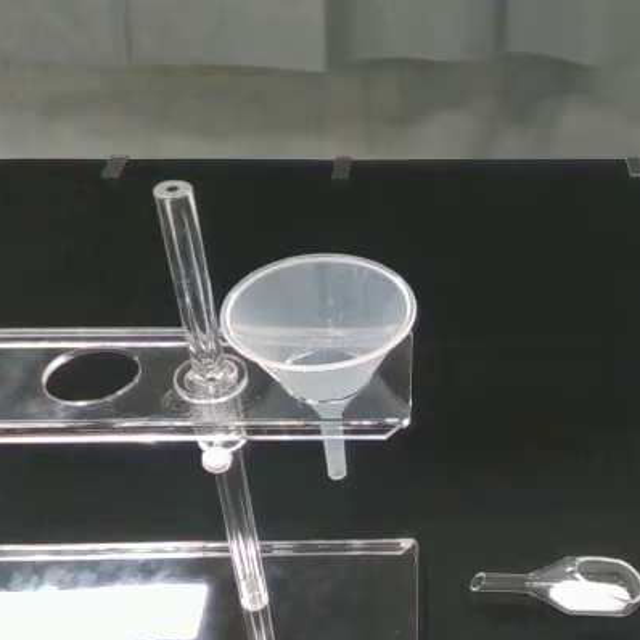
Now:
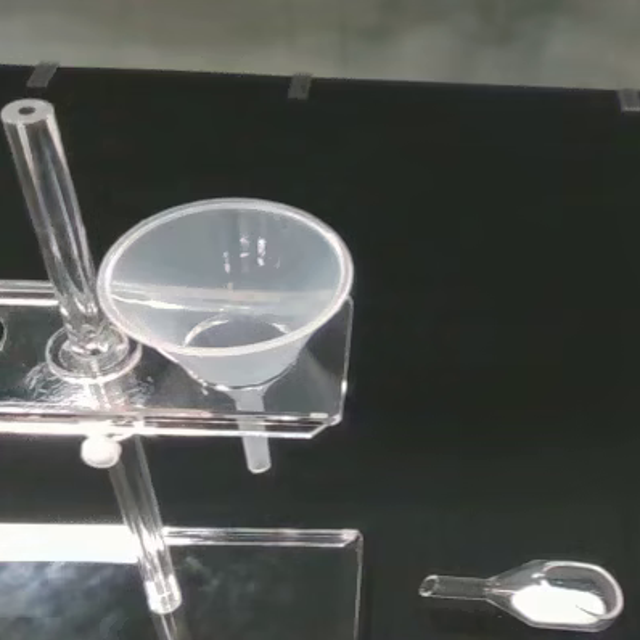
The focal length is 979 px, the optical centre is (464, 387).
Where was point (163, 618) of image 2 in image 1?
[252, 615]
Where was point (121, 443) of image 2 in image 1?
[232, 453]
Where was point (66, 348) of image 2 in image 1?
[190, 376]
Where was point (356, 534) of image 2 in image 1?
[412, 542]
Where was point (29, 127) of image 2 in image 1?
[174, 202]
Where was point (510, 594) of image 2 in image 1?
[548, 586]
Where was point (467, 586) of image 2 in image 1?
[510, 581]
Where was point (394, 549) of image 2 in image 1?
[446, 554]
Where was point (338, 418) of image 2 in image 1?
[407, 422]
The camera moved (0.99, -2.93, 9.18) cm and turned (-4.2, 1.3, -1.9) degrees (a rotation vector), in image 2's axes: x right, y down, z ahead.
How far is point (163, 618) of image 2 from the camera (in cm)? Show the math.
Match in image 1: (252, 615)
Lens distortion: small
Corrected for the turn = (252, 615) rotated by (4.2, -1.3, 1.9) degrees = (226, 534)
Parallax in y = 534 - 618 = -84 px
Pixels from centre = 534 - 387 = 147 px
Depth = (focal length * move down - pixels from centre * move ahead) / parallax = (979 * (-2.93) - 147 * 9.18) / (-84) = (-2868.47 - 1349.46) / (-84) = -4217.93 / (-84) = 50.2 cm
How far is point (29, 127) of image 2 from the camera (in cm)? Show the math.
Match in image 1: (174, 202)
Lens distortion: small
Corrected for the turn = (174, 202) rotated by (4.2, -1.3, 1.9) degrees = (152, 115)
Parallax in x = 152 - 29 = 123 px
Pixels from centre = 152 - 464 = -312 px
Depth = (focal length * move right - pixels from centre * move ahead) / parallax = (979 * 0.99 - (-312) * 9.18) / 123 = (969.21 - (-2864.16)) / 123 = 3833.37 / 123 = 31.2 cm
